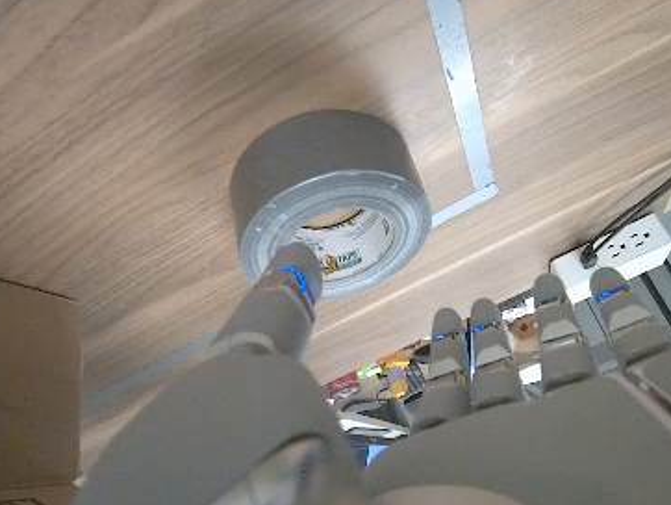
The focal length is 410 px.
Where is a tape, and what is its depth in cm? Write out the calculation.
Location: (330, 201)
Edges: (234, 217), (423, 190)
Span in pixels = √((423 − 234)² + (217 − 190)²) = 191 px
Real span ≈ 12.2 cm
Depth = focal length × real span ÷ span in pixels = 410 × 12.2 ÷ 191 = 26.2 cm
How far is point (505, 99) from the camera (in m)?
0.298
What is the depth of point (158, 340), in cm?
41.7
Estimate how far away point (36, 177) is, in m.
0.237
